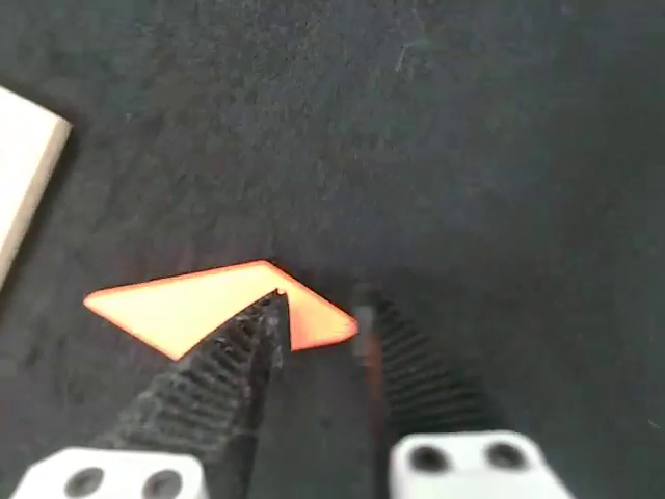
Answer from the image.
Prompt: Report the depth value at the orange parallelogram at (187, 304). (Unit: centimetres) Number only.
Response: 12.7

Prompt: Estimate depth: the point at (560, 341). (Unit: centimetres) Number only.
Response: 14.4

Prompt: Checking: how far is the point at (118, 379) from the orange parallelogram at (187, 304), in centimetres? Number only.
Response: 3.1

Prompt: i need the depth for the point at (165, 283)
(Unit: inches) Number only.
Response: 5.0

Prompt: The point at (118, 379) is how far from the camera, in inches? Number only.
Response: 5.2

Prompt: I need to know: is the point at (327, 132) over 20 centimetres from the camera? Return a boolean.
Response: false

